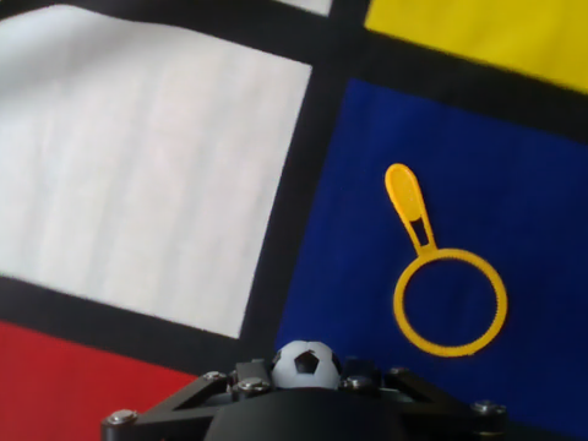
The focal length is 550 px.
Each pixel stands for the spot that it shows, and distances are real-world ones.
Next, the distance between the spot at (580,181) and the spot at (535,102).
The distance of the spot at (580,181) from the spot at (535,102) is about 4.9 cm.
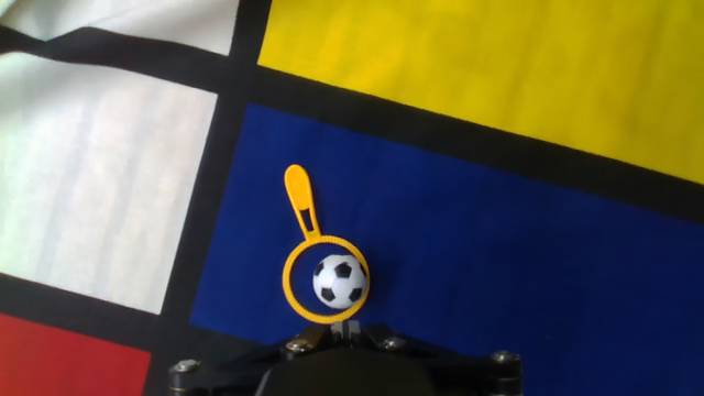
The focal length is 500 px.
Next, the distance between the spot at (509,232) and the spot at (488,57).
The distance of the spot at (509,232) from the spot at (488,57) is about 12.2 cm.
